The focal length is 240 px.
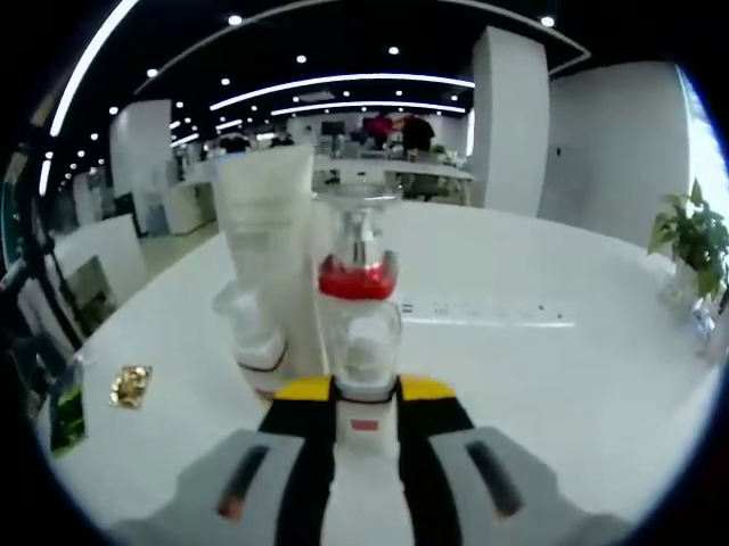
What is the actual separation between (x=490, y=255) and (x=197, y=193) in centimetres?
370.9

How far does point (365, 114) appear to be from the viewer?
14.702 ft

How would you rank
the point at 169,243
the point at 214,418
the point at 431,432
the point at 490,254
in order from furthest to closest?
the point at 169,243 → the point at 490,254 → the point at 214,418 → the point at 431,432

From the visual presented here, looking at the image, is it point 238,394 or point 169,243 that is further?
point 169,243

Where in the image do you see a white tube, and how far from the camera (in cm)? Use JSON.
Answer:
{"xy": [271, 245], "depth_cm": 11.2}

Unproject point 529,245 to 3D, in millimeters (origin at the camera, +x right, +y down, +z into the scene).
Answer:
(408, -62, 492)

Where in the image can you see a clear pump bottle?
[360,298]

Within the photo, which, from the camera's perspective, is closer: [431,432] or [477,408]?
[431,432]

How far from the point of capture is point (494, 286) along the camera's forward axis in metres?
0.33

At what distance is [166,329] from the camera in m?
0.23

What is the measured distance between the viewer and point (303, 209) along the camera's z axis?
0.11 meters

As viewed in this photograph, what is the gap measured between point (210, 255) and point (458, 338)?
1.602 ft

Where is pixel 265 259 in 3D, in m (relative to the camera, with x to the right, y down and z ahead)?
(-0.051, -0.005, 0.114)

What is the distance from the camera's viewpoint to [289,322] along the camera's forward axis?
0.12 meters

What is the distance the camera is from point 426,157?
2974 mm

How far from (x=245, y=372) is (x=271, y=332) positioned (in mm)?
32

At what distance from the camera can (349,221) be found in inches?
3.79

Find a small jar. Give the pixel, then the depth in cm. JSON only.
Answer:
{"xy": [253, 332], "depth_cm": 11.4}

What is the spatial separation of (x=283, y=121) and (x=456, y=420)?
232.32 inches

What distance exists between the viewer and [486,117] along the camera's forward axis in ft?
5.99
